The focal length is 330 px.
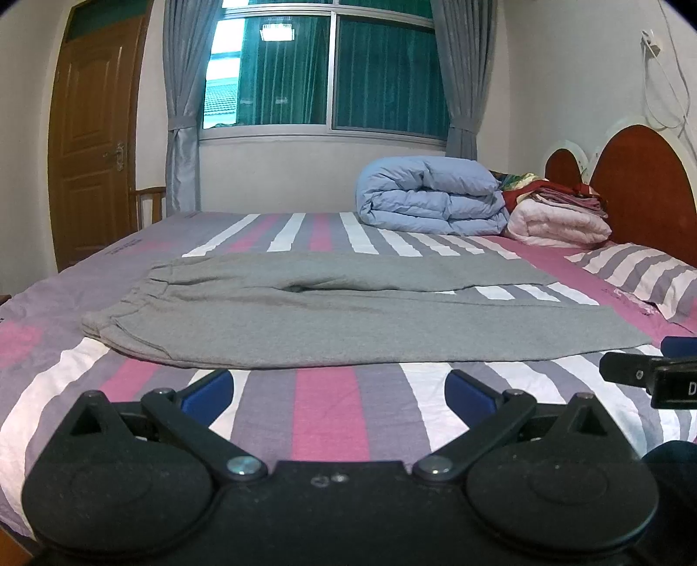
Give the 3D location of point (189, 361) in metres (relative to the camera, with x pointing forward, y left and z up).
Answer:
(0.309, 0.160, -0.067)

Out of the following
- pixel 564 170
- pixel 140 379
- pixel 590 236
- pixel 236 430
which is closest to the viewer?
pixel 236 430

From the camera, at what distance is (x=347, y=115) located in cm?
176.1

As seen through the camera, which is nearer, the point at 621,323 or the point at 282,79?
the point at 621,323

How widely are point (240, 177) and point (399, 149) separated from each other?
3.182ft

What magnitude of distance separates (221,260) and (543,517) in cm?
66.5

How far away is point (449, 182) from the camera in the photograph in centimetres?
101.0

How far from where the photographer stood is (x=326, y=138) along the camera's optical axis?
68.77 inches

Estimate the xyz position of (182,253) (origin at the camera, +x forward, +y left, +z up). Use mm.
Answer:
(728, 394, 109)

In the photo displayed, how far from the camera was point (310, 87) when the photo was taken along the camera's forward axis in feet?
5.467

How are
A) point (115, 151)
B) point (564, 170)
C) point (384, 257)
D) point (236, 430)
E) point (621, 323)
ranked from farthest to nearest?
1. point (115, 151)
2. point (564, 170)
3. point (384, 257)
4. point (621, 323)
5. point (236, 430)

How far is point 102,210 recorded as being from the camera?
160.7cm

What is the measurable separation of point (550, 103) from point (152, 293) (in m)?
2.069

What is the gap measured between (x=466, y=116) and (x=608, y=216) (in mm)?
1075

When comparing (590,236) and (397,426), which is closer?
(397,426)

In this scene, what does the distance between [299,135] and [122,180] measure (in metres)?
1.141

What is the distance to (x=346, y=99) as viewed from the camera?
5.650ft

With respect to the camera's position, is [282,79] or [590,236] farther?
[282,79]

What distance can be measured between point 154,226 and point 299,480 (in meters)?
1.247

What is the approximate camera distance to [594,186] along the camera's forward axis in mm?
1091

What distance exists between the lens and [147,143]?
154.2 cm

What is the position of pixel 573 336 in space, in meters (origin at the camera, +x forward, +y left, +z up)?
(0.389, -0.340, -0.057)

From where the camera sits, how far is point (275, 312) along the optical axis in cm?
43.2
